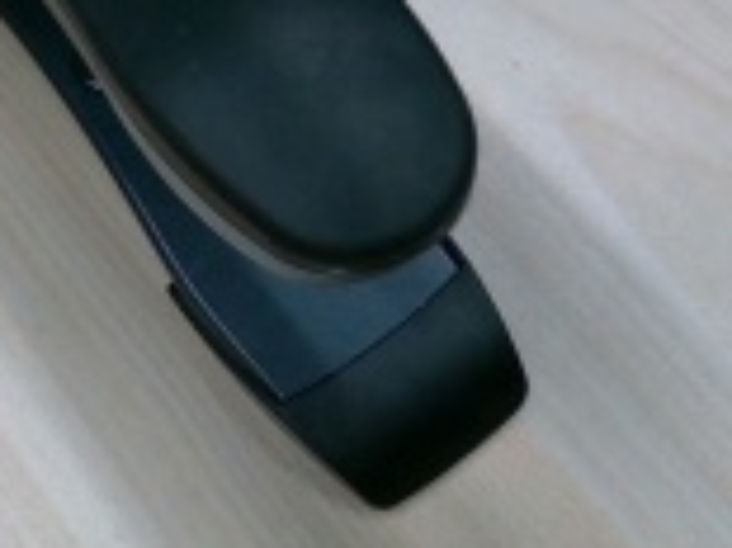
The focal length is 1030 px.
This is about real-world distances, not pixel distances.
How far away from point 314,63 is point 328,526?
108mm

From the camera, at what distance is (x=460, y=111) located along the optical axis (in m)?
0.116

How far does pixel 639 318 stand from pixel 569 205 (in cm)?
2.8

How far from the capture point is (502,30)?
0.751 ft

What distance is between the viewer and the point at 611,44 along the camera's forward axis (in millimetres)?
227

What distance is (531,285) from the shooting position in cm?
21.0

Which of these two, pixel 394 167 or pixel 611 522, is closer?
pixel 394 167

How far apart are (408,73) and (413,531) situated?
0.107 meters

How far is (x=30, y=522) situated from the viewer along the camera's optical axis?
0.199 meters

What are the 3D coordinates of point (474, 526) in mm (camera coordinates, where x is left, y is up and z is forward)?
(-20, -48, 195)

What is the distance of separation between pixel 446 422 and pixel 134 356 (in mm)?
65

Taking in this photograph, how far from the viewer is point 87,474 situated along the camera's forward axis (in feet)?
0.660

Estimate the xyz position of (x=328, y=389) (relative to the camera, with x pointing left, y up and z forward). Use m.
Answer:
(0.007, -0.022, 0.192)

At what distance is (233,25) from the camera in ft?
0.386

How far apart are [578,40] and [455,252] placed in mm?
63

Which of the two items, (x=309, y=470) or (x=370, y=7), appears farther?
(x=309, y=470)

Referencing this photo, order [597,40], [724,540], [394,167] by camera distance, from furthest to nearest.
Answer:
[597,40]
[724,540]
[394,167]

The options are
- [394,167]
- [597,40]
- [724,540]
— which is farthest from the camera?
[597,40]

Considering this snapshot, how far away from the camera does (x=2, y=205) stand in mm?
221

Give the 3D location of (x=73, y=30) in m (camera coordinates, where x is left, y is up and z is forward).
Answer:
(0.037, 0.031, 0.128)

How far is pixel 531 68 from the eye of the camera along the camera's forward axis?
0.741 feet

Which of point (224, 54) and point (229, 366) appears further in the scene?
point (229, 366)

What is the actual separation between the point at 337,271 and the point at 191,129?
2.3cm
